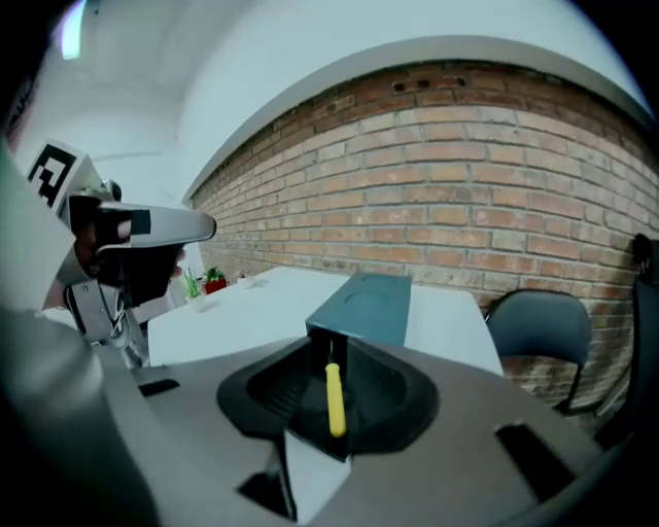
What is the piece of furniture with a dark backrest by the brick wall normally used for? It is a chair, normally used for sitting on.
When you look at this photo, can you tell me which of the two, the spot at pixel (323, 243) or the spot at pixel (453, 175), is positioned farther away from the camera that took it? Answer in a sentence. Out of the spot at pixel (323, 243) and the spot at pixel (453, 175), the one further from the camera is the spot at pixel (323, 243).
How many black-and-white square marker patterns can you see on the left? Just one
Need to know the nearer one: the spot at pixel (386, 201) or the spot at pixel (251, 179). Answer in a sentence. Of the spot at pixel (251, 179) and the spot at pixel (386, 201), the one nearer the lens is the spot at pixel (386, 201).
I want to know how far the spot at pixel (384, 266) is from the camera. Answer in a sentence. The distance between the lens and the spot at pixel (384, 266) is 49.0 cm.
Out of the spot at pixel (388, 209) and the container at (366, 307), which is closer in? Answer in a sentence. In the comparison between the spot at pixel (388, 209) and the container at (366, 307), the closer to the camera is the container at (366, 307).
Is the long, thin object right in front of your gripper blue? No, the long, thin object in front of the gripper is yellow.
